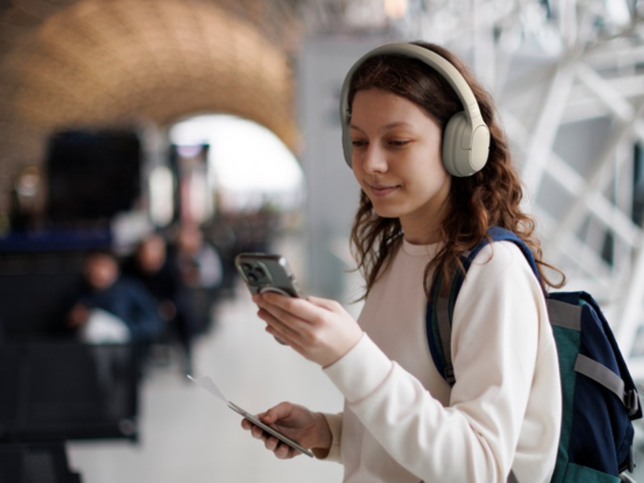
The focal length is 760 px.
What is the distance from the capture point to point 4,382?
197 inches

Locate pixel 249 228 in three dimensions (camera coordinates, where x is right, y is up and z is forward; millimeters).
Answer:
(-3402, 632, 36139)

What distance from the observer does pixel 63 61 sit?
137 ft

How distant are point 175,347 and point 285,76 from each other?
28664 millimetres

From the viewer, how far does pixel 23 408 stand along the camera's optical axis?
503 centimetres

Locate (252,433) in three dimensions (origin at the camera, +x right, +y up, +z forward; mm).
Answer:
(-164, -459, 1829)

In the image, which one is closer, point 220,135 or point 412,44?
point 412,44

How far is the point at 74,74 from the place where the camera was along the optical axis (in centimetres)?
4406

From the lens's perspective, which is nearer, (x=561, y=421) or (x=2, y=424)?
(x=561, y=421)

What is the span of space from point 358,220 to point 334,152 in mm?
12574

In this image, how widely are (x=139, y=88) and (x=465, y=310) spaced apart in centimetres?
5742

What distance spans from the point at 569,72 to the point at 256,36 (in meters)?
31.8

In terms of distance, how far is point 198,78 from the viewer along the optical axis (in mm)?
59109

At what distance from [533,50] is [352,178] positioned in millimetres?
5584

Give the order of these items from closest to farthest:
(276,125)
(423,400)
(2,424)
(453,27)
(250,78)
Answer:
(423,400) → (2,424) → (453,27) → (250,78) → (276,125)

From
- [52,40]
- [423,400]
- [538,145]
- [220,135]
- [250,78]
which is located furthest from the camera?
[220,135]

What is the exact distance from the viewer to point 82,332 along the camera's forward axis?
804cm

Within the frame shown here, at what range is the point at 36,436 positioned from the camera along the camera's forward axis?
4899 millimetres

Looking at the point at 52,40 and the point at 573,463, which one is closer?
the point at 573,463

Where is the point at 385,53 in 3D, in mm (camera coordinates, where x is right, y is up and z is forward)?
(139, 413, 1668)

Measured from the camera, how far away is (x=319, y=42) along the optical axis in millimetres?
14855

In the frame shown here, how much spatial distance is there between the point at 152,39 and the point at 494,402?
4846 centimetres

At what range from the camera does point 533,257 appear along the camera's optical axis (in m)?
1.58
